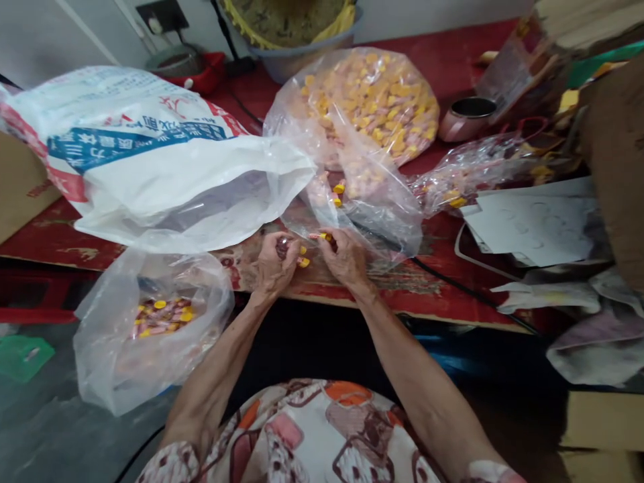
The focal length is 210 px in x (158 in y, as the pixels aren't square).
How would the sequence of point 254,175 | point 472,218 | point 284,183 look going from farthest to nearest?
point 254,175, point 284,183, point 472,218

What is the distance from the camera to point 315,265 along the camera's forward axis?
41.3 centimetres

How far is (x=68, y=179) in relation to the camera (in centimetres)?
30.1

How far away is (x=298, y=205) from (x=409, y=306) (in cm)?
33.1

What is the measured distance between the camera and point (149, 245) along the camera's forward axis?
343 mm

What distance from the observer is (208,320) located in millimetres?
375

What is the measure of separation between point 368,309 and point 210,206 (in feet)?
1.482

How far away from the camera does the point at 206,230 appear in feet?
1.441

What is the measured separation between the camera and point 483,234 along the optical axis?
362mm

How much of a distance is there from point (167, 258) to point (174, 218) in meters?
0.161

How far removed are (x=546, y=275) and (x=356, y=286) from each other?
28.7 cm

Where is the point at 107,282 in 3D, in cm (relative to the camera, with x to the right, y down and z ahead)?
(-36.5, 9.2, 29.9)

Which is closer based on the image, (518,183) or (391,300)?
(391,300)

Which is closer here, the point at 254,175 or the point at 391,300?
the point at 391,300

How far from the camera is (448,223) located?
0.438 metres

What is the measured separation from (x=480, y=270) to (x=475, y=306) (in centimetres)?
7.9

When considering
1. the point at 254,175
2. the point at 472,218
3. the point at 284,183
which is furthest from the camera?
the point at 254,175

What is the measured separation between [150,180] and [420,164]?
0.556m

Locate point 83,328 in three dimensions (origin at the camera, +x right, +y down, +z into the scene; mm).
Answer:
(-420, 205, 301)

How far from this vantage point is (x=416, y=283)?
1.283 feet

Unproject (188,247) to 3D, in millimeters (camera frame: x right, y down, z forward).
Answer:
(-259, 16, 368)

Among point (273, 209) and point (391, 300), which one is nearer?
point (391, 300)

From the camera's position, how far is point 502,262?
15.77 inches
